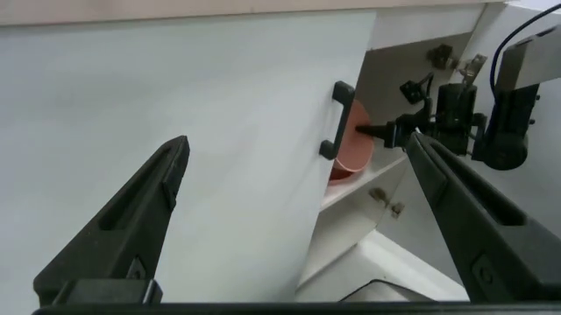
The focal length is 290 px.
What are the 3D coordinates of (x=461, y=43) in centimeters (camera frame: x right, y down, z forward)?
(36.4, -23.7, 57.1)

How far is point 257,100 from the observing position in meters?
0.251

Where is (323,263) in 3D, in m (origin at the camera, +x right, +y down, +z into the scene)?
(0.116, 0.269, 0.754)

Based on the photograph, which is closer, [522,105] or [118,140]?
[118,140]

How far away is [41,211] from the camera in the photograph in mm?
177

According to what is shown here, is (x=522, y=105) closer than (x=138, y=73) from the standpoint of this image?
No

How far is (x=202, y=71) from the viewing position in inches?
7.88

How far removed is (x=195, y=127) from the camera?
222 millimetres

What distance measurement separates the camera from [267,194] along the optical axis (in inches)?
13.57

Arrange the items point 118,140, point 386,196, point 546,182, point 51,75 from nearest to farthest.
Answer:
1. point 51,75
2. point 118,140
3. point 546,182
4. point 386,196

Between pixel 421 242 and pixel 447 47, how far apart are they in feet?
1.687

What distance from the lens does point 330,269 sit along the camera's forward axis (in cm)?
86.5

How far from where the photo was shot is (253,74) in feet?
0.767

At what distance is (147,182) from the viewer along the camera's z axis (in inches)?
4.03

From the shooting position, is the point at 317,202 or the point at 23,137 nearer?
the point at 23,137

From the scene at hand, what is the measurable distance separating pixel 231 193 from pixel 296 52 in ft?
0.493

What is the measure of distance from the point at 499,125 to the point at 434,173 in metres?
0.476

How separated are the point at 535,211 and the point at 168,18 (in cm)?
76.7

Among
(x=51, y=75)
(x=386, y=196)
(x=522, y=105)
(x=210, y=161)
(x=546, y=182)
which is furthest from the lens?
(x=386, y=196)

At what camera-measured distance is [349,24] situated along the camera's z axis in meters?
0.280

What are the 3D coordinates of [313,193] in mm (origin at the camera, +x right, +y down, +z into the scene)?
(50, 49, 431)

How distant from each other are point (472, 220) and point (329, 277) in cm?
82.4
